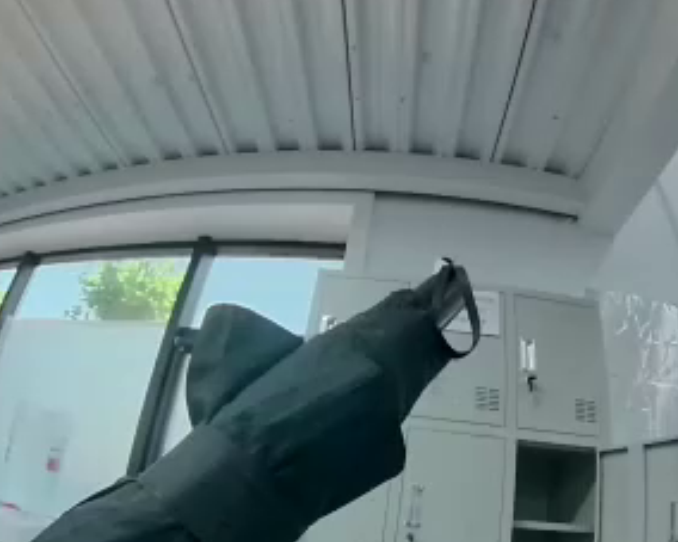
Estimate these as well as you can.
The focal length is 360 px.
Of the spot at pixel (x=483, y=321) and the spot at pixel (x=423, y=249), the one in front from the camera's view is the spot at pixel (x=483, y=321).
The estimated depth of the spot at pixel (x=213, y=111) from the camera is 1.90 m.
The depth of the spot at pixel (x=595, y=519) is 0.64 m.
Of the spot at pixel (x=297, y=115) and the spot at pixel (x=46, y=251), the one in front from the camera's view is the spot at pixel (x=297, y=115).
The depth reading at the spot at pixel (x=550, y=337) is 0.95 m.
